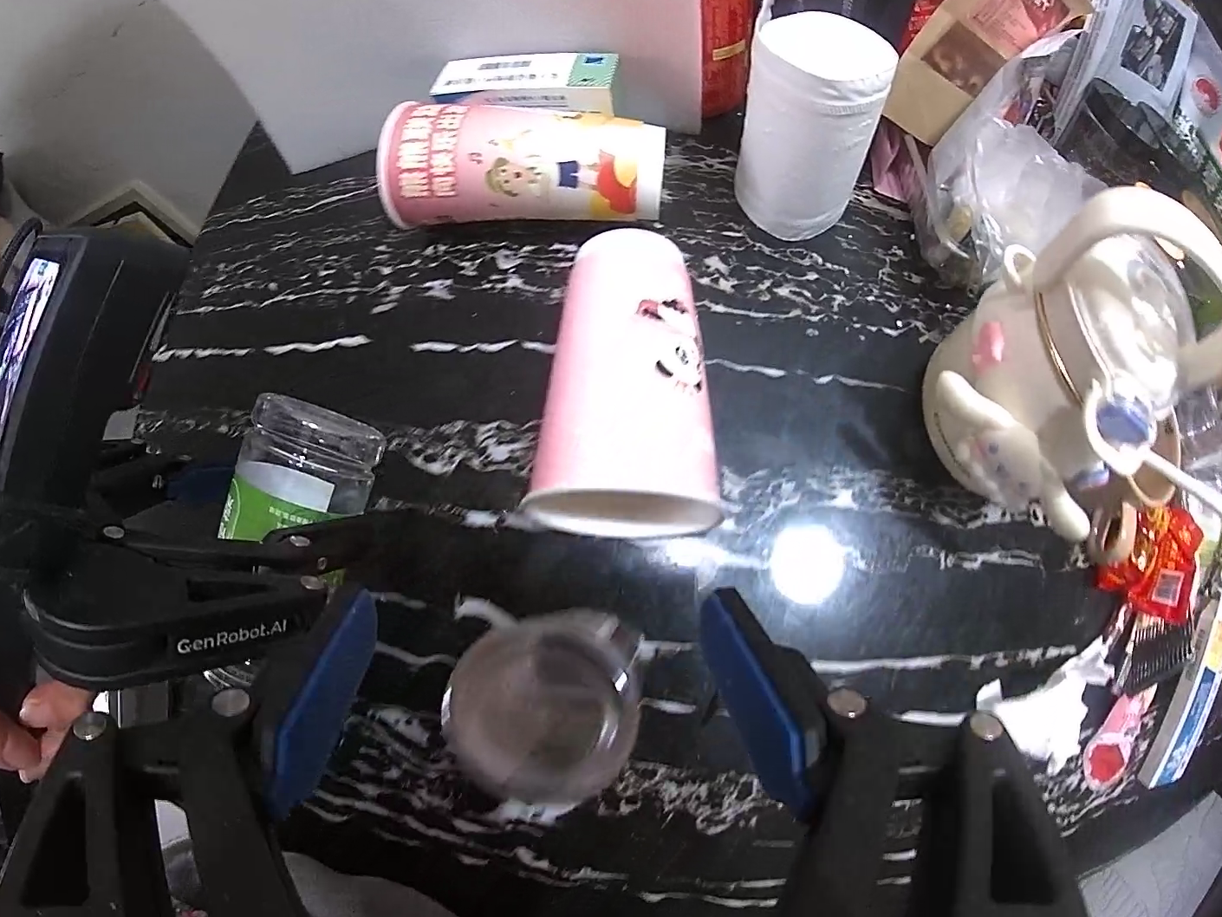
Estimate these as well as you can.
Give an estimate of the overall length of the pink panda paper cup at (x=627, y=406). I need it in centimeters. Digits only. 14.8
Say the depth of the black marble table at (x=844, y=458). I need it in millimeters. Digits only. 252
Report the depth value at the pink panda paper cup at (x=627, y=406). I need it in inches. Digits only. 7.9
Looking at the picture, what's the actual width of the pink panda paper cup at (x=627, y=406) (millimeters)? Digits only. 70
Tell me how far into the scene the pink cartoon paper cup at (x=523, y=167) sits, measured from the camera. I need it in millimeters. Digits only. 268
